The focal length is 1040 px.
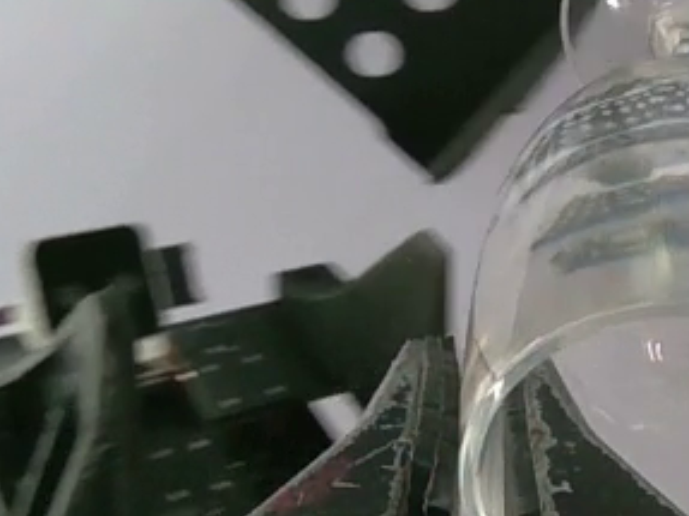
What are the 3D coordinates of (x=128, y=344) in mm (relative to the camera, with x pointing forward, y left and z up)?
(228, 44, -18)

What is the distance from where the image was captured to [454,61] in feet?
1.666

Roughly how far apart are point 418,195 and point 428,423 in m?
0.660

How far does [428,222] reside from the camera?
30.02 inches

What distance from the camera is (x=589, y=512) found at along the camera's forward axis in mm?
85

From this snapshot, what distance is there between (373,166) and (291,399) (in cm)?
45.7

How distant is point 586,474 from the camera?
9.4cm

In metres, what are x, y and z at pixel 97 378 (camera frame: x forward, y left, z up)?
(0.228, 0.050, -0.025)

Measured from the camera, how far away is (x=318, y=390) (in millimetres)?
325

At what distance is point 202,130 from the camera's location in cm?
75.9

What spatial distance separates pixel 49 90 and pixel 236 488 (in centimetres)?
52.5

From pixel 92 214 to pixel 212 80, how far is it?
0.413 feet

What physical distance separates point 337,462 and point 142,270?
0.285 m

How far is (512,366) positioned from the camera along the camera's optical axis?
0.126 meters

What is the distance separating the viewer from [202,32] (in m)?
0.753

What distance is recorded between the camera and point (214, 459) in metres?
0.298

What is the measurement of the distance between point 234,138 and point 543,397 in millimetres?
659

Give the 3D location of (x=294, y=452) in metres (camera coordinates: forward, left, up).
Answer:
(0.317, 0.014, -0.058)
